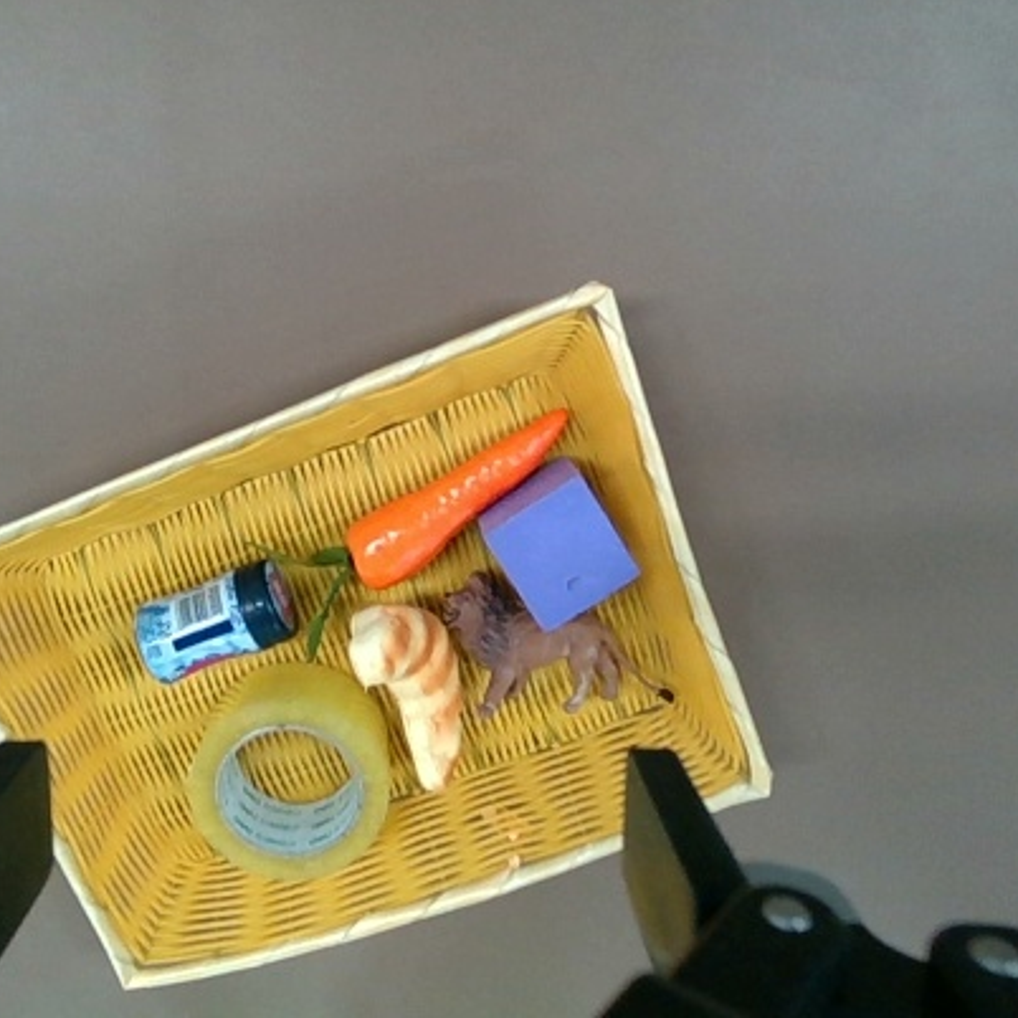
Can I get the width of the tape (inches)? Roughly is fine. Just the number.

4

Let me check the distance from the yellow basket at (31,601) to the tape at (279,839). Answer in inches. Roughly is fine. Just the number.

8

